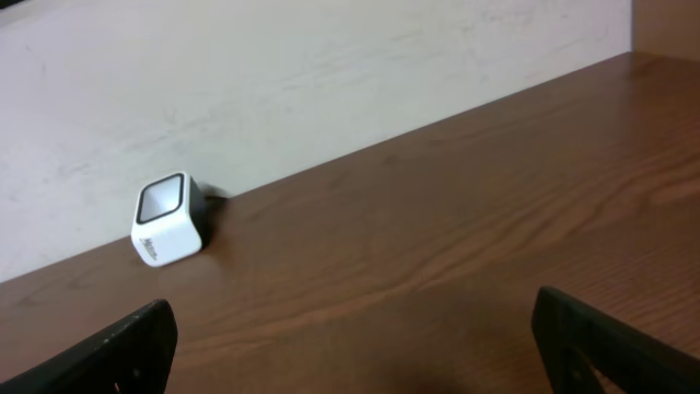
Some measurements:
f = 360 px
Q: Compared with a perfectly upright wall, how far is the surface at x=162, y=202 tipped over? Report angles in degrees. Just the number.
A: 70
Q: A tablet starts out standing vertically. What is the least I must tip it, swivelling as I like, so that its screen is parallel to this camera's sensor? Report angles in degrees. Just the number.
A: 30
